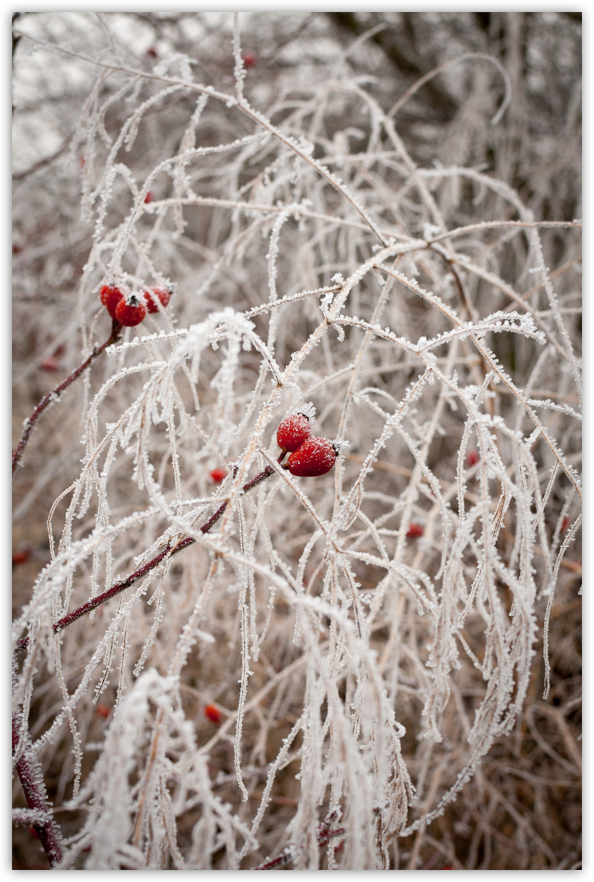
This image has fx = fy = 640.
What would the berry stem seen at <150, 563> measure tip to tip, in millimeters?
About 129mm
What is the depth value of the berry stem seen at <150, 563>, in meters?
About 0.24m
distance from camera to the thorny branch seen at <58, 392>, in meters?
About 0.32m
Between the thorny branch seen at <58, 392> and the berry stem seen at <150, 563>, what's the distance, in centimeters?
About 13cm
